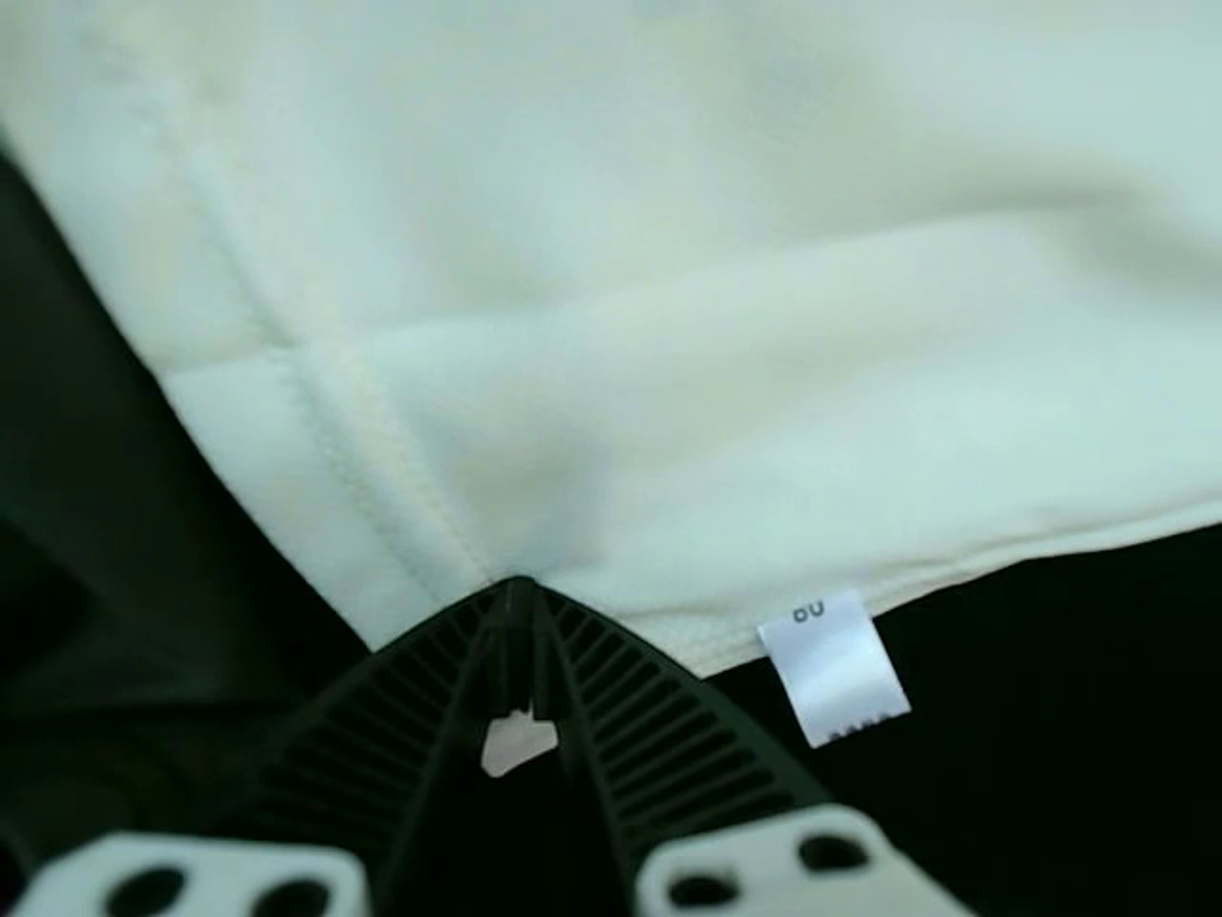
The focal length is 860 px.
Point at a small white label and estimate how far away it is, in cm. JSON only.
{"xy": [831, 658], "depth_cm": 14.5}
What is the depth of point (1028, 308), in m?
0.145
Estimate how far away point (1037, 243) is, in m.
0.138
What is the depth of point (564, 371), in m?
0.132
